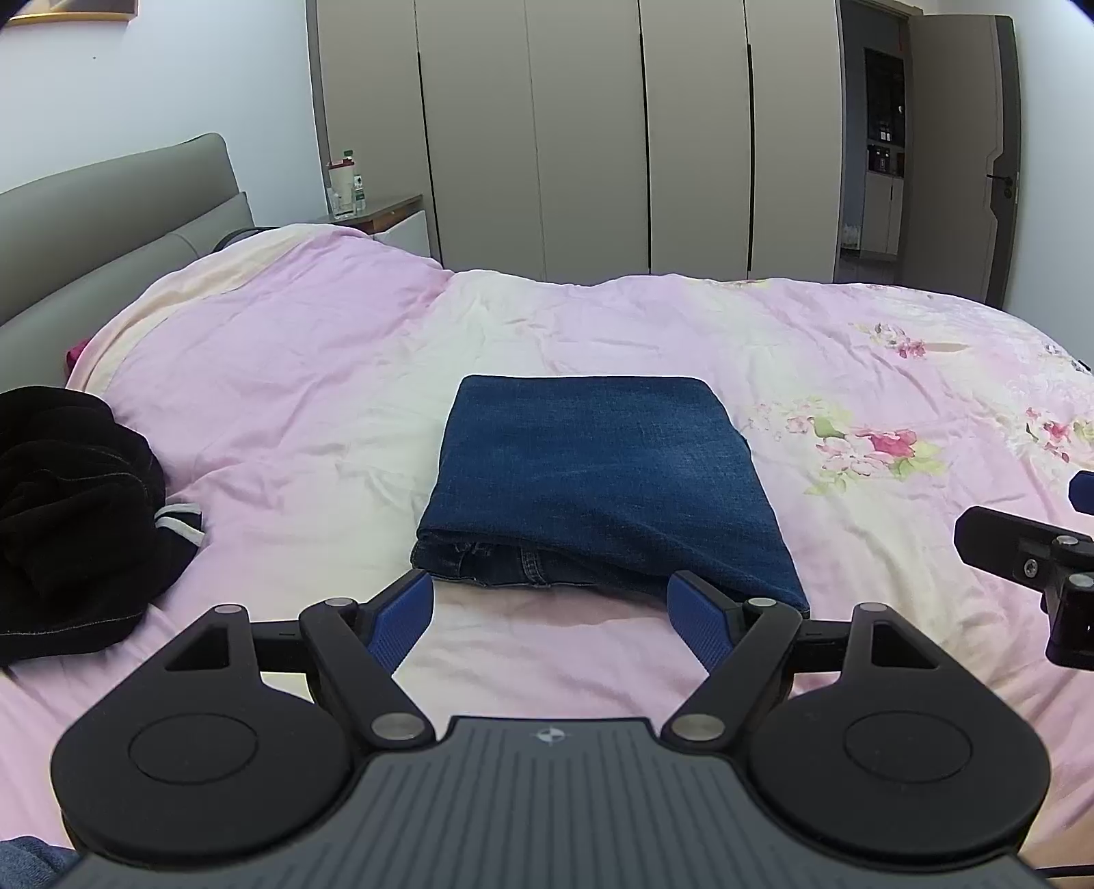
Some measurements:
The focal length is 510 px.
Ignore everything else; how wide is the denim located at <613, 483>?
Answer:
26.9cm
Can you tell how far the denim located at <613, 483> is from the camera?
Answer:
38.8cm
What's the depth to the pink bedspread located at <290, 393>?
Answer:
58.4cm
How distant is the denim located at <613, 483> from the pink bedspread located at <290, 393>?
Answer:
43.6cm
